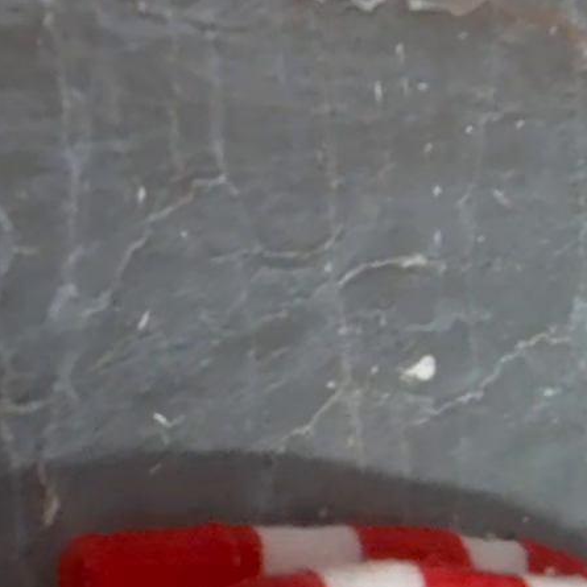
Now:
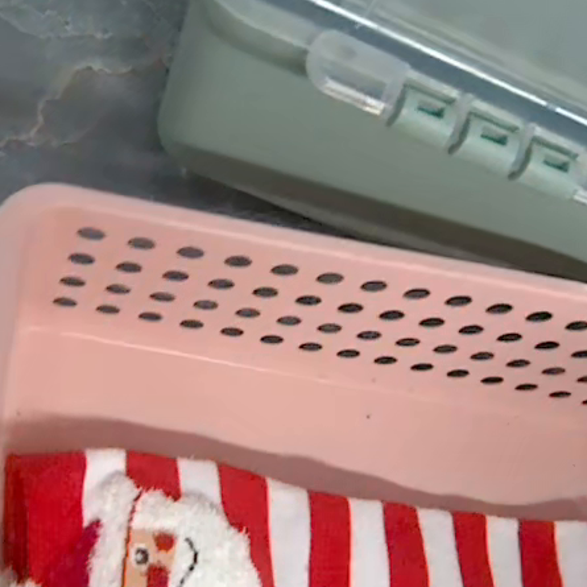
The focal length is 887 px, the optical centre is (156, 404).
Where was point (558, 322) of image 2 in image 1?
out of view
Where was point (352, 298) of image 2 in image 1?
out of view
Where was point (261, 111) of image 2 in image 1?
out of view
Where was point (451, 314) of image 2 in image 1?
out of view
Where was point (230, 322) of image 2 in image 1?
out of view
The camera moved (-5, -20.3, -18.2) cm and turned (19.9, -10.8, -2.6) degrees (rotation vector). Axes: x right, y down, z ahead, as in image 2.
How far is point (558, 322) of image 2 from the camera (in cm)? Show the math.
Same point in image 1: out of view, so can't triangulate
Depth ≈ 28.7 cm
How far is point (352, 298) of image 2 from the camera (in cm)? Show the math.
Same point in image 1: out of view, so can't triangulate
Depth ≈ 27.7 cm
